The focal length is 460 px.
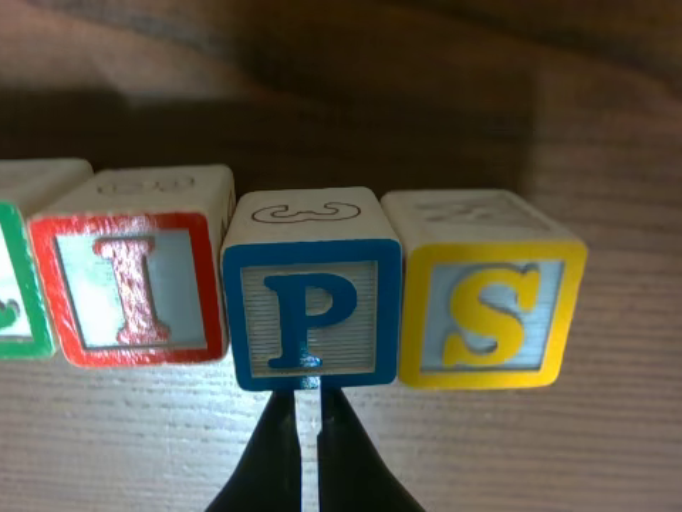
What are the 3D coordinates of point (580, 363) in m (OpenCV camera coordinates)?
(0.062, 0.028, 0.127)

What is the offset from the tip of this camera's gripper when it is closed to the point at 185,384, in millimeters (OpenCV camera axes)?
(-32, 0, 25)

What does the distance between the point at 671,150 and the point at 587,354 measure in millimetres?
53

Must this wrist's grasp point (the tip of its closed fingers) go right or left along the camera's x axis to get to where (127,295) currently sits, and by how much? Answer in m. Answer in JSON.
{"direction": "left", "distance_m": 0.026}

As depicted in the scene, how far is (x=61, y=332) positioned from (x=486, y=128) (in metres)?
0.092

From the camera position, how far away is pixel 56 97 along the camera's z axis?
8.8 centimetres

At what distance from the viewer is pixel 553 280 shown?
0.267ft

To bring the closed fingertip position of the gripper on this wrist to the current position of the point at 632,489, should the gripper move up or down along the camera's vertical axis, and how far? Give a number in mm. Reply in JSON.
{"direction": "down", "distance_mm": 36}

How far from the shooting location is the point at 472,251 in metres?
0.078

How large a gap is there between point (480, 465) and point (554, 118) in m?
0.098

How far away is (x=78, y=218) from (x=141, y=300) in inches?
0.66

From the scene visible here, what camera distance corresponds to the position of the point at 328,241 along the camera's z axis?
73 mm

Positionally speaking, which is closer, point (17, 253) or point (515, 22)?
point (17, 253)

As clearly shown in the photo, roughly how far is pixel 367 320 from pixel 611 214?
0.222ft

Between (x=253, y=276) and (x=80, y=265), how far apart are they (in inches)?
1.13

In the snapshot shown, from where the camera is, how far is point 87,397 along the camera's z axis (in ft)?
0.389

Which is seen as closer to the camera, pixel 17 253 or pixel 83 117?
pixel 17 253

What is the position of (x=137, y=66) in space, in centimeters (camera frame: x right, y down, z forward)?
(-4.1, -3.8, 8.8)

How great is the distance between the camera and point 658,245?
0.115m

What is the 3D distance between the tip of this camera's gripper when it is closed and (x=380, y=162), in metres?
0.058

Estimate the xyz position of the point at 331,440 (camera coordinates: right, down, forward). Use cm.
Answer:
(-0.2, 2.8, 7.0)

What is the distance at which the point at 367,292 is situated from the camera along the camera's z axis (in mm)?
78

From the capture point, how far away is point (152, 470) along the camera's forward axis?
0.428ft

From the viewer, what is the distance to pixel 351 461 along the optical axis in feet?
0.208
